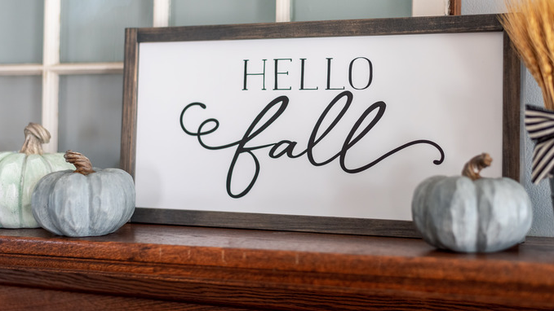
Physically, the sign leaning on shelf is about 0.60 meters in length.
Judging from the image, the wooden picture frame located at (316, 31) is about 0.60 meters long.
Looking through the camera, the small pumpkin located at (472, 210) is about 1.05 meters away.
To fit around the small pumpkin located at (472, 210), the fingers should spread 0.15 meters.
The range from the camera to the sign leaning on shelf is 1.28 meters.
